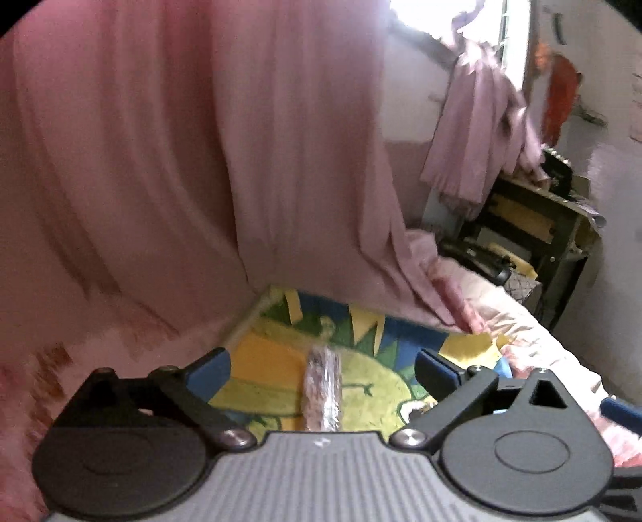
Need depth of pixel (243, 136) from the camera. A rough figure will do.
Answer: It's roughly 37 cm from the lens.
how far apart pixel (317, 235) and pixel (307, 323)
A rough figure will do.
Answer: About 18 cm, straight-line.
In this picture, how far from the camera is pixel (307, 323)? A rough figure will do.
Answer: Close to 41 cm.
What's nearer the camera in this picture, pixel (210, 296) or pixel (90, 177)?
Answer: The nearer one is pixel (90, 177).
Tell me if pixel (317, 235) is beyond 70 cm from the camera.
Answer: no
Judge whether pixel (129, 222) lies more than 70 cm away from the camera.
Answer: no
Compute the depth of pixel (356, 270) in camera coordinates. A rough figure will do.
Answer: 53 cm.
